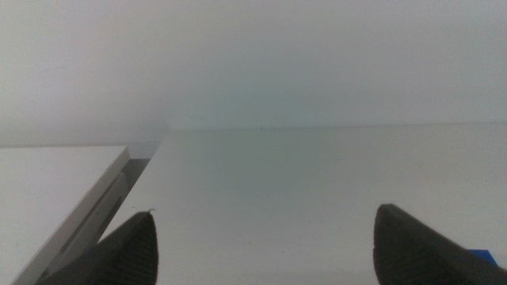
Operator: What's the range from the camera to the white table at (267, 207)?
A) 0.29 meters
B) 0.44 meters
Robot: B
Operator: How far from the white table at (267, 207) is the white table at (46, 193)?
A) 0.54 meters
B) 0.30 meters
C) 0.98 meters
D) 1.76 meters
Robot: B
